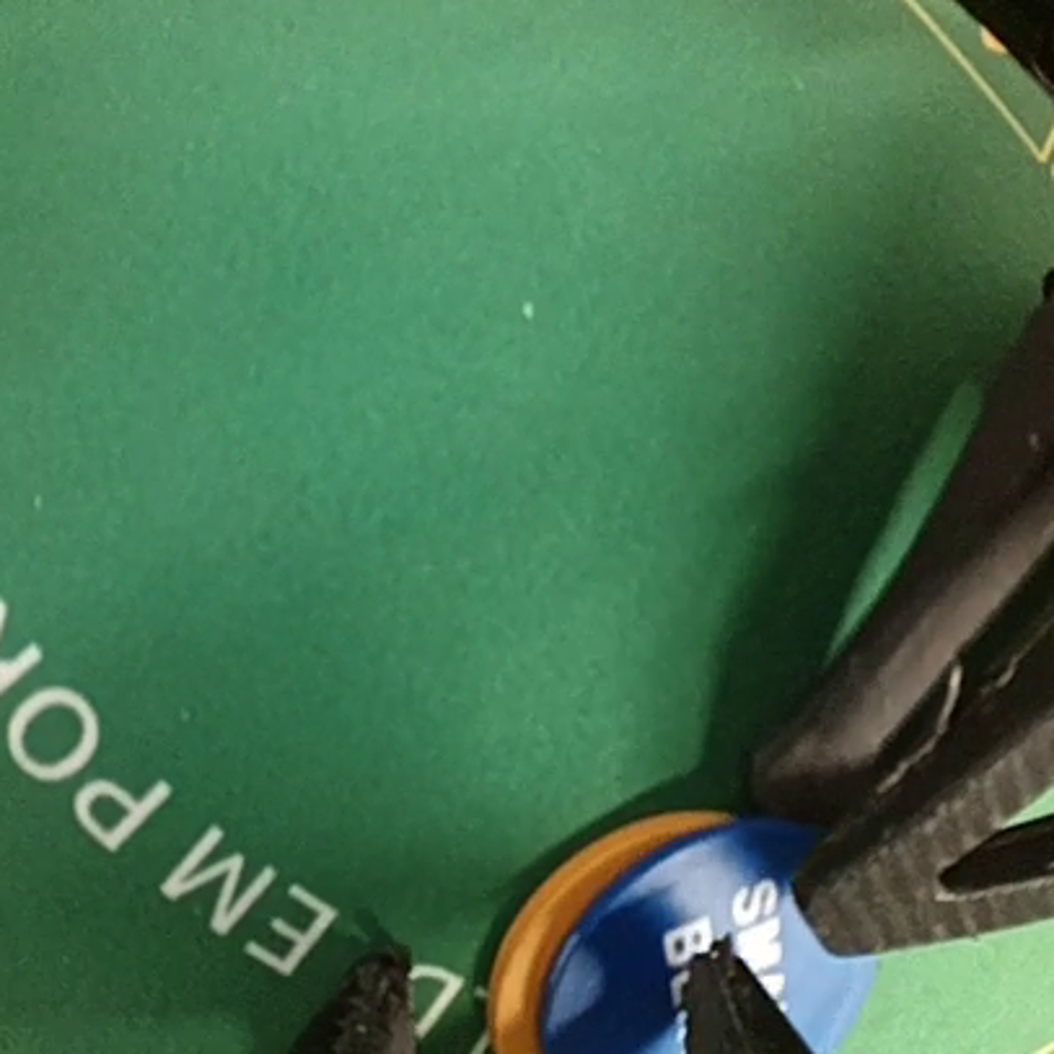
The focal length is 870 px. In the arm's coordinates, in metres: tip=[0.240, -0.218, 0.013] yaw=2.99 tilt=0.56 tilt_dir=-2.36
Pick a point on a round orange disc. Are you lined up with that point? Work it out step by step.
Round orange disc: pixel (552, 910)
Spot straight below the gripper: (547, 991)
Error right in the picture ≈ 0.001 m
Error up in the picture ≈ 0.010 m
Picture right, in the arm's axes = (cos(yaw), sin(yaw)) = (cos(2.99), sin(2.99)) = (-0.989, 0.151)
Picture up, in the arm's axes = (-sin(yaw), cos(yaw)) = (-0.151, -0.989)
Move = error right · picture right + error up · picture up = 0.001 · (-0.989, 0.151) + 0.010 · (-0.151, -0.989) = (-0.002, -0.010) m
Goal = tip + move = (0.240, -0.218) + (-0.002, -0.010) = (0.238, -0.228) m
Distance to move = √((-0.002)² + (-0.010)²) = 0.010 m
Lined up (within 0.02 m)? 0.010 < 0.02, so yes
